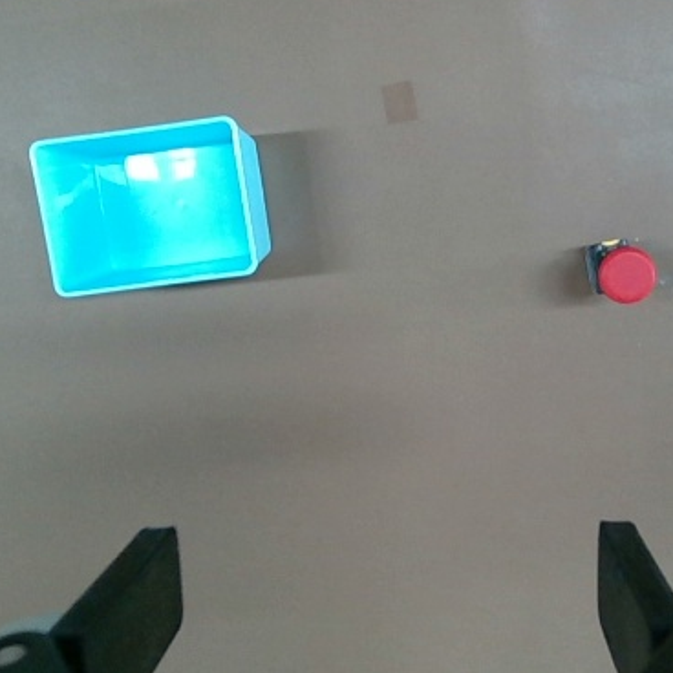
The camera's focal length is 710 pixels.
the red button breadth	38 millimeters
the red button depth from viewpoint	476 millimeters
